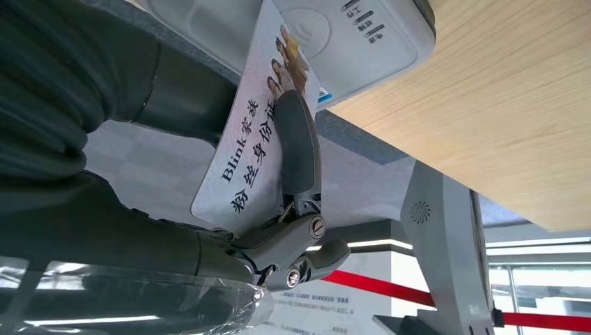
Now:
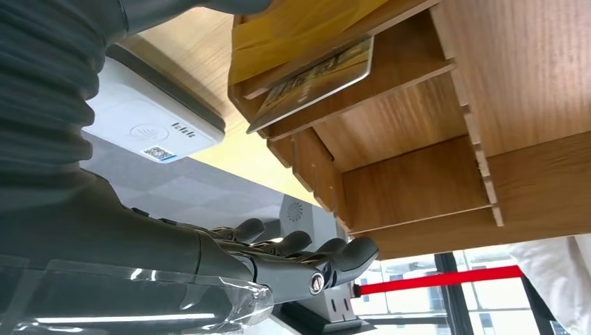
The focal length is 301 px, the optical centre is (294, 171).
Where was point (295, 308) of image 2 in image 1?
[420, 330]
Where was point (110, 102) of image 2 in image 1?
out of view
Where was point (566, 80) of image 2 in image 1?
out of view
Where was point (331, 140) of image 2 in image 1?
out of view
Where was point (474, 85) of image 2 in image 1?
out of view
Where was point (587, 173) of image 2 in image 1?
out of view
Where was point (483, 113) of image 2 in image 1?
out of view
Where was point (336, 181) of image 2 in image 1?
out of view
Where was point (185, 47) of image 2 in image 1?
out of view
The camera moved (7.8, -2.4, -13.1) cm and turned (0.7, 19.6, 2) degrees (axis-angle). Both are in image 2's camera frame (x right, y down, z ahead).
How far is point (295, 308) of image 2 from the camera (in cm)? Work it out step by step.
Same point in image 1: (420, 330)
Lens distortion: small
With the camera's turn undone = (420, 330) rotated by (-0.7, -19.6, -2) degrees = (316, 319)
Parallax in x = 316 - 295 = 21 px
Pixels from centre = 316 - 294 = 22 px
Depth = (focal length * move right - pixels from centre * move ahead) / parallax = (301 * 7.8 - 22 * (-13.1)) / 21 = (2347.8 - (-288.2)) / 21 = 2636 / 21 = 125.5 cm
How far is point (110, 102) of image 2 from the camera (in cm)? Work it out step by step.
Same point in image 1: out of view, so can't triangulate
Depth ≈ 21.4 cm
